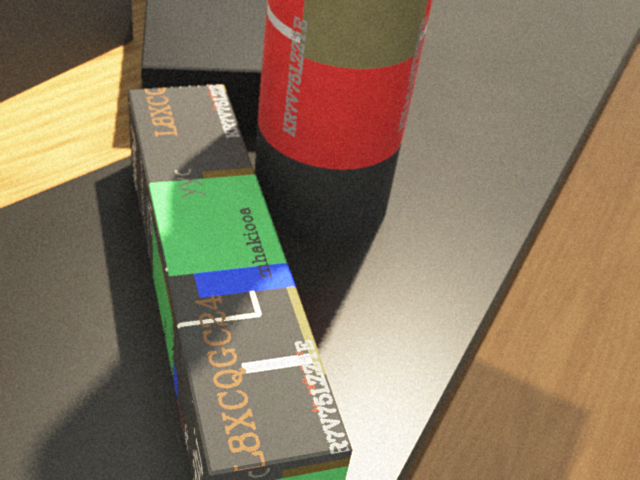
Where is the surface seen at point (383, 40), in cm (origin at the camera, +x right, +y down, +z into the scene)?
(2.2, -6.9, 29.7)

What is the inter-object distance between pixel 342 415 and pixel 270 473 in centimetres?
6.3

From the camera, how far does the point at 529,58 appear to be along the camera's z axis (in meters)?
0.496

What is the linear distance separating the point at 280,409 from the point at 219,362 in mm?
24

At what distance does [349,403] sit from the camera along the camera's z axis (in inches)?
11.80

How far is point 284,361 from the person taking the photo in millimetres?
260

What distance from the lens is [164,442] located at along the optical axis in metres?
0.280

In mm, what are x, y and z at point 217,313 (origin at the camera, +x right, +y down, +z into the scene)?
(-32, 23, 271)

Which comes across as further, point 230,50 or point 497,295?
point 230,50

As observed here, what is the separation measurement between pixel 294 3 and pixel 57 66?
0.585 feet

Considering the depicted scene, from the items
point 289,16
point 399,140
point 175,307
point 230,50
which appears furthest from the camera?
point 230,50

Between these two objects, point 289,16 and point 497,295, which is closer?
point 289,16

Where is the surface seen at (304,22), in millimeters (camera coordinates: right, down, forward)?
(-5, -75, 295)

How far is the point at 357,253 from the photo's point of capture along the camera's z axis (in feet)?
1.172

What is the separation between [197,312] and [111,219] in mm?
103

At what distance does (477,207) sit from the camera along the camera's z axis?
38.9 centimetres

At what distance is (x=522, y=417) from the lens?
1.383 m

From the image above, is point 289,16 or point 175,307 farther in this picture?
point 289,16

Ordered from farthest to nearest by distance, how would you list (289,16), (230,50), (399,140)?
1. (230,50)
2. (399,140)
3. (289,16)

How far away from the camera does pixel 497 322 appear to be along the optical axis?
153.4 centimetres

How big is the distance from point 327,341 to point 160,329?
0.202ft

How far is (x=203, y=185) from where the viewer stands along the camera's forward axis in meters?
0.317

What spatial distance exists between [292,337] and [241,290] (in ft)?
0.083
